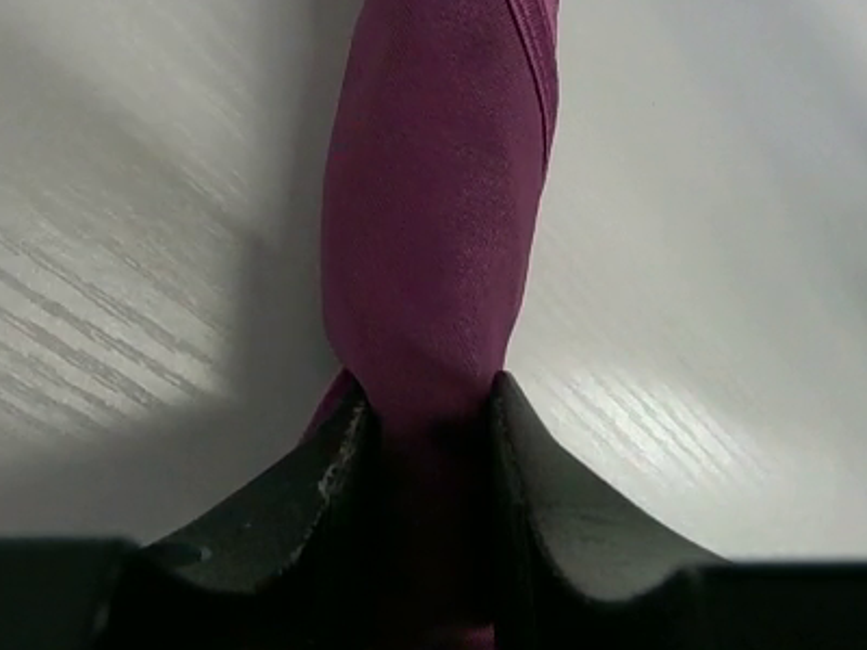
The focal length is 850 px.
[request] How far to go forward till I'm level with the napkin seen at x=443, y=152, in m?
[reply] Around 0.021 m.
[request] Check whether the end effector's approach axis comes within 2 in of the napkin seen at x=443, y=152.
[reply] Yes.
